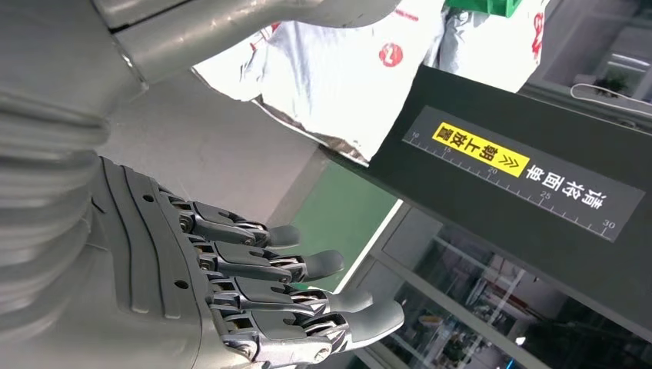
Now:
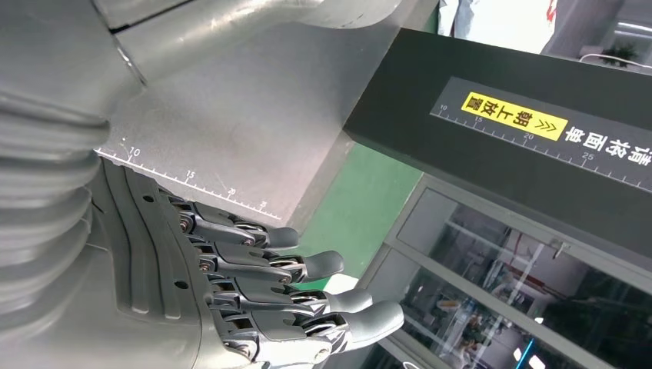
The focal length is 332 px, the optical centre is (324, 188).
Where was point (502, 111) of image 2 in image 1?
[470, 144]
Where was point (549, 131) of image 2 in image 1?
[511, 167]
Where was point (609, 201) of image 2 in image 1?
[562, 241]
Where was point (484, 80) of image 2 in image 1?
[456, 112]
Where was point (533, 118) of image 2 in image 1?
[498, 153]
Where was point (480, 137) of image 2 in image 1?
[448, 168]
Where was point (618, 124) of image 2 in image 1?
[575, 166]
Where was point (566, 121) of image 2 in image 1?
[528, 159]
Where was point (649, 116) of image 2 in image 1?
[603, 161]
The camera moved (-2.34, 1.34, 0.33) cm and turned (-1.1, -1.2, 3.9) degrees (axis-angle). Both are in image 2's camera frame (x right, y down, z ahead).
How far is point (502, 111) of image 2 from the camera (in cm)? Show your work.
Same point in image 1: (470, 144)
Lens distortion: small
Without the rotation = (470, 144) rotated by (1.1, 1.2, -3.9) degrees = (475, 127)
Parallax in x = 475 - 502 = -27 px
Pixels from centre = 475 - 324 = 151 px
Depth = (focal length × move right - pixels from centre × move ahead) / parallax = (332 × (-2.34) - 151 × 0.33) / (-27) = (-776.88 - 49.83) / (-27) = -826.71 / (-27) = 30.6 cm
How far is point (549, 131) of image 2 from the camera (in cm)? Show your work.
Same point in image 1: (511, 167)
Lens distortion: small
Without the rotation = (511, 167) rotated by (1.1, 1.2, -3.9) degrees = (518, 147)
Parallax in x = 518 - 549 = -31 px
Pixels from centre = 518 - 324 = 194 px
Depth = (focal length × move right - pixels from centre × move ahead) / parallax = (332 × (-2.34) - 194 × 0.33) / (-31) = (-776.88 - 64.02) / (-31) = -840.9 / (-31) = 27.1 cm
